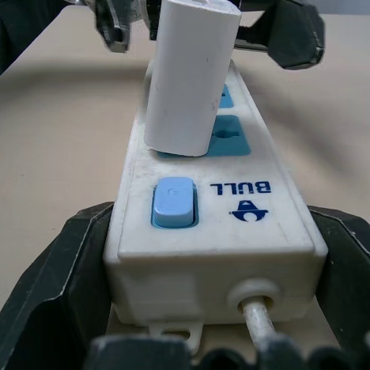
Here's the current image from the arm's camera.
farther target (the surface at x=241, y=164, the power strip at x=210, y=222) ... surface at x=241, y=164
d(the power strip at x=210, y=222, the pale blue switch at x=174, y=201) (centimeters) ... 1
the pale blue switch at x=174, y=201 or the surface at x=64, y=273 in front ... surface at x=64, y=273
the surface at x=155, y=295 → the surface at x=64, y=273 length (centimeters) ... 3
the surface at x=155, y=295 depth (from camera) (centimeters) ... 8
